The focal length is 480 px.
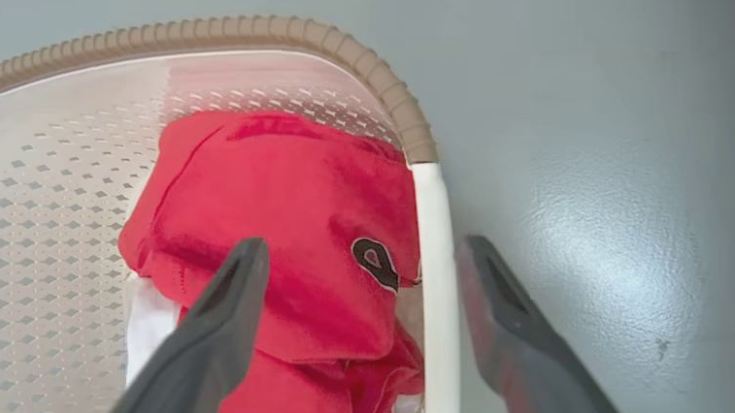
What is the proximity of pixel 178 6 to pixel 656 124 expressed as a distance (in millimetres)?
334

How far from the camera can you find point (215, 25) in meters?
0.179

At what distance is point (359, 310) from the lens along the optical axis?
0.196 meters

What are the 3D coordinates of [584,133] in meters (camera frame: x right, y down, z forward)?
(0.116, -0.039, 0.260)

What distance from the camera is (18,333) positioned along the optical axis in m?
0.270

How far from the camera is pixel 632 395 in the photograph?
9.73 inches

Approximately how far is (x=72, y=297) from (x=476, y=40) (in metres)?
0.299

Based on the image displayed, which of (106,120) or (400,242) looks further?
(106,120)

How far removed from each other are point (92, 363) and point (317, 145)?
0.228 meters

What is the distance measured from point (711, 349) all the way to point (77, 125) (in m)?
0.356

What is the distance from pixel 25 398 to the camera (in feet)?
0.857

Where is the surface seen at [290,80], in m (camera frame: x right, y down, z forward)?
(-0.033, -0.054, 0.204)

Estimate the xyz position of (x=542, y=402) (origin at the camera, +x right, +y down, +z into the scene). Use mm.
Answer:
(26, 29, 71)

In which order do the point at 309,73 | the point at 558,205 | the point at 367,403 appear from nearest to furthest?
the point at 309,73
the point at 367,403
the point at 558,205

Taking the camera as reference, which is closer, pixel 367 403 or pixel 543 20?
pixel 367 403

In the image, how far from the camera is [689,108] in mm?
245

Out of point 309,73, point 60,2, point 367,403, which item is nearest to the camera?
point 309,73

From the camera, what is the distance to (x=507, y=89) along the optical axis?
0.898ft

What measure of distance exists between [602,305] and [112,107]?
11.19 inches

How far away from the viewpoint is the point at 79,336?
0.297m

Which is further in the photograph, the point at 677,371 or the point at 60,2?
the point at 60,2

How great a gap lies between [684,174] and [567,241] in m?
0.065

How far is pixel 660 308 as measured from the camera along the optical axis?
0.804ft
